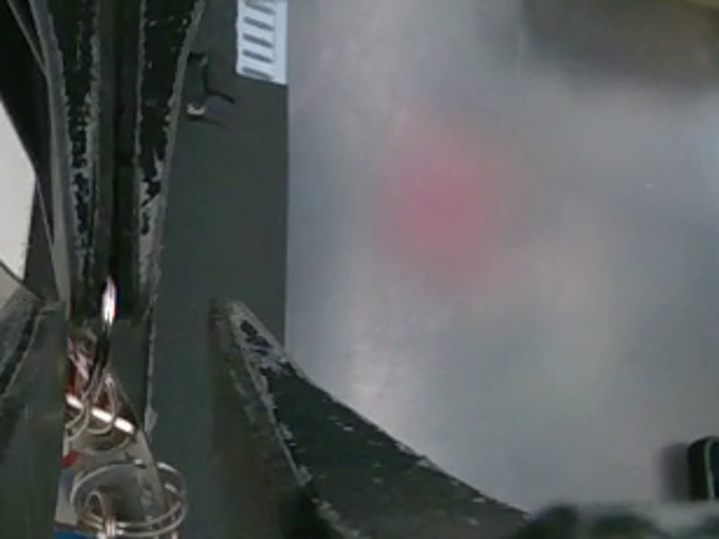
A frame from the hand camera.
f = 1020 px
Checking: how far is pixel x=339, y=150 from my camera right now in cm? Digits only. 56.2
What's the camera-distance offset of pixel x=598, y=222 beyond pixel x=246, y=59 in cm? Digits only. 10.0
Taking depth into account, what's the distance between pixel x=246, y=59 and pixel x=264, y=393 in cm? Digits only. 45.4
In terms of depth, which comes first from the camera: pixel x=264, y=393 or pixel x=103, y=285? pixel x=264, y=393
